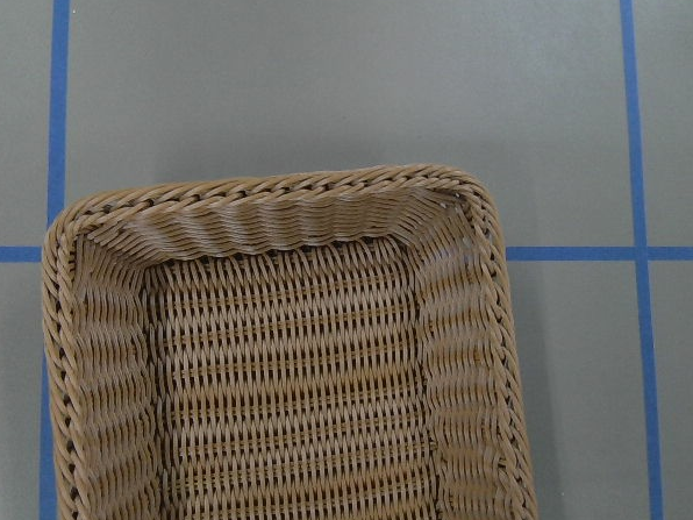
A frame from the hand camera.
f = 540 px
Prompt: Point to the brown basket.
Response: (281, 194)

